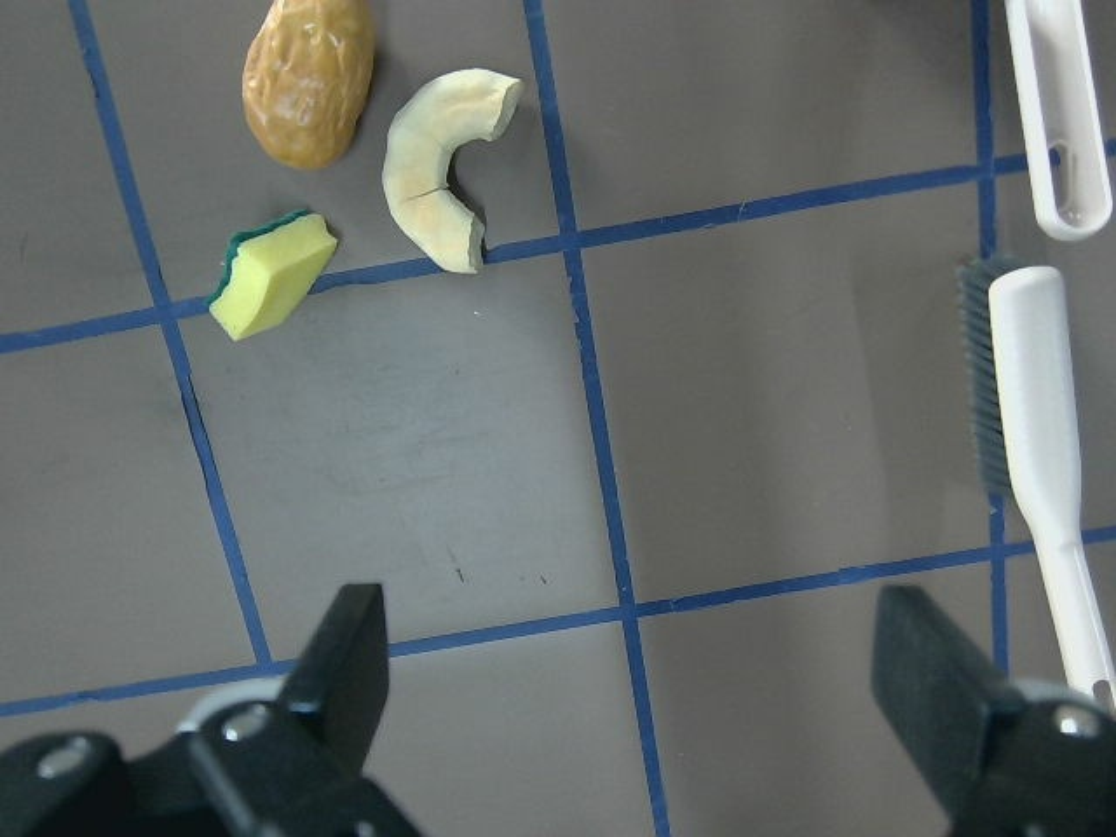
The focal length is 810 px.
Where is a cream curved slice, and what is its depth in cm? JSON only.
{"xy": [440, 183], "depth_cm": 43.0}
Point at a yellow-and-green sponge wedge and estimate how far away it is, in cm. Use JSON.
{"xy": [272, 276], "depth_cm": 41.2}
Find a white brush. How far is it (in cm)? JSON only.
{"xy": [1040, 419], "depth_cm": 42.8}
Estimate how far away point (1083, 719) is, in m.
0.102
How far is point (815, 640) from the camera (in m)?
0.506
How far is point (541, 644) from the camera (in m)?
0.503
